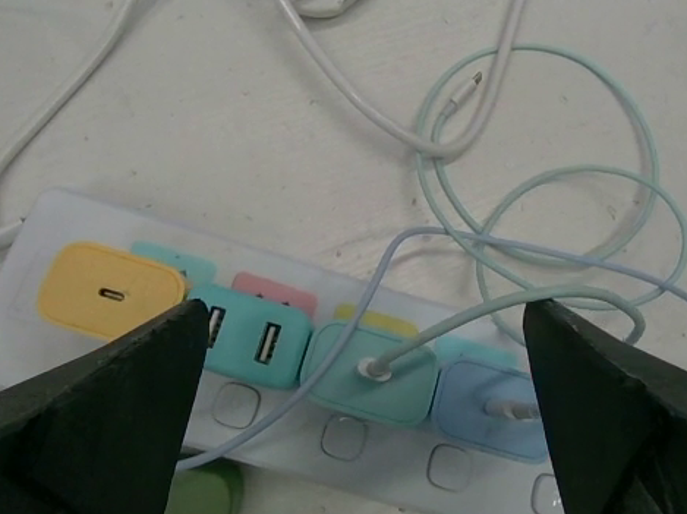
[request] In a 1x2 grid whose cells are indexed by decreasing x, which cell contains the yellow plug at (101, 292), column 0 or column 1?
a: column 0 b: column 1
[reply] b
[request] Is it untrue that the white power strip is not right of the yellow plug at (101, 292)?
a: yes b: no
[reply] a
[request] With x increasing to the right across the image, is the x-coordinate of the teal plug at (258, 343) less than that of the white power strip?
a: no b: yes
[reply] b
